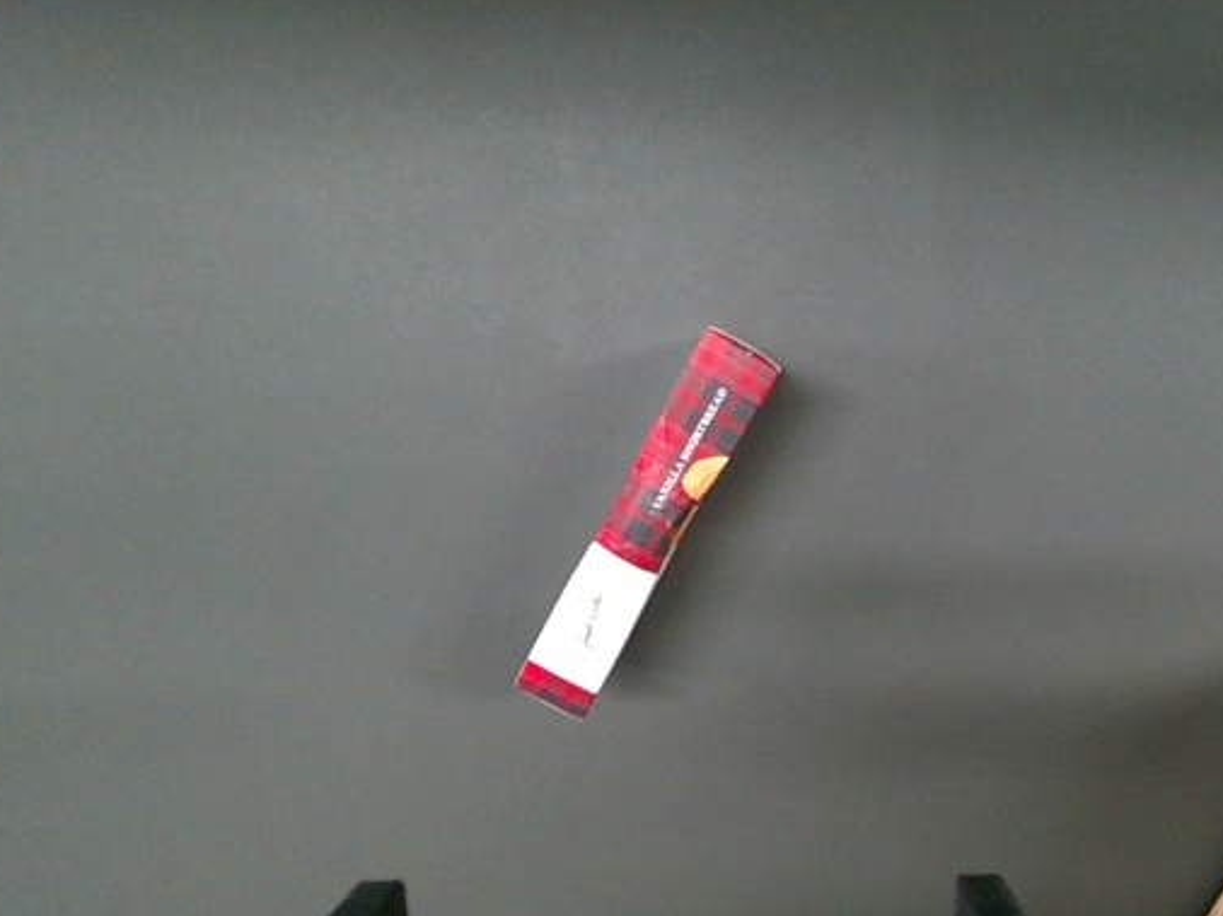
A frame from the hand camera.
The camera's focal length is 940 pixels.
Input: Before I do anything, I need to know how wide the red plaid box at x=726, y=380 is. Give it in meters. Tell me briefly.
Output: In reality, the red plaid box at x=726, y=380 is 0.037 m wide.
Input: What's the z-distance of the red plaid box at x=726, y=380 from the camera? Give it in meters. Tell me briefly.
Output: The distance from the camera to the red plaid box at x=726, y=380 is 0.465 m.
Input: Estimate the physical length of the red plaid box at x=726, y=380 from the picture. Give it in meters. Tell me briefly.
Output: Tip to tip, the red plaid box at x=726, y=380 measures about 0.216 m.
